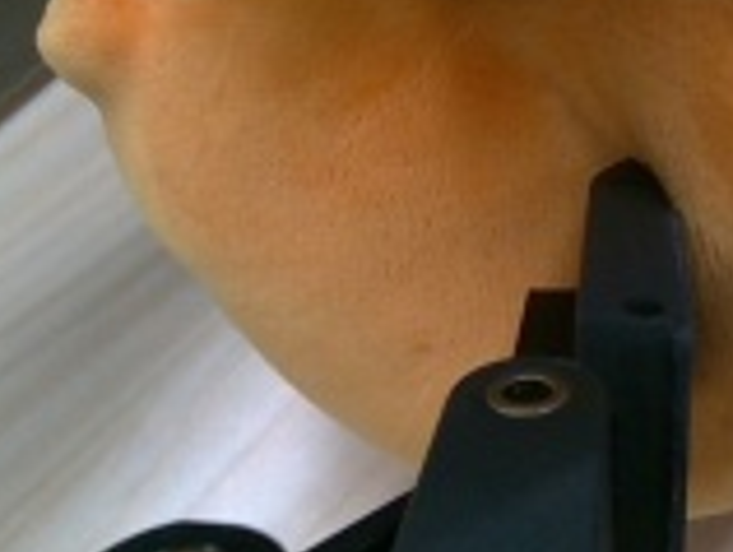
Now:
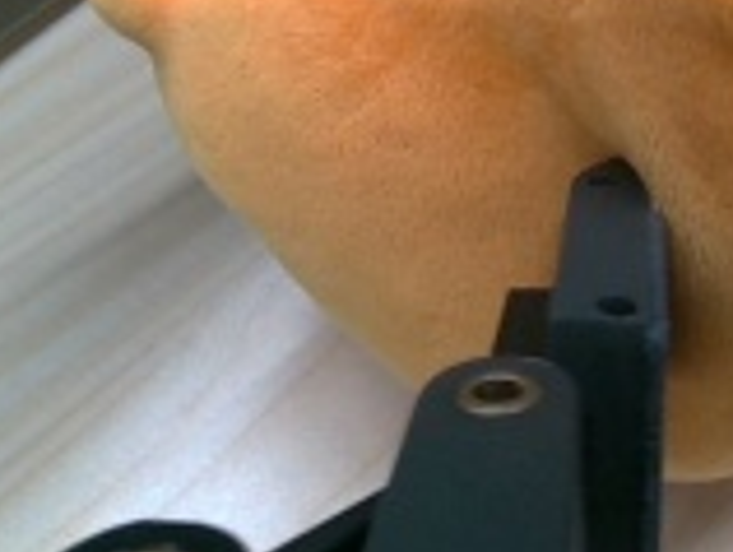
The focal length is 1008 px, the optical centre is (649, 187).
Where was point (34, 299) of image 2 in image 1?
out of view
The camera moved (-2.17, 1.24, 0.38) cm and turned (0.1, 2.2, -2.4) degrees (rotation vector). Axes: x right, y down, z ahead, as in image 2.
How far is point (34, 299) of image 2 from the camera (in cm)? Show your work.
Match in image 1: out of view, so can't triangulate
Estimated depth ~ 17.6 cm
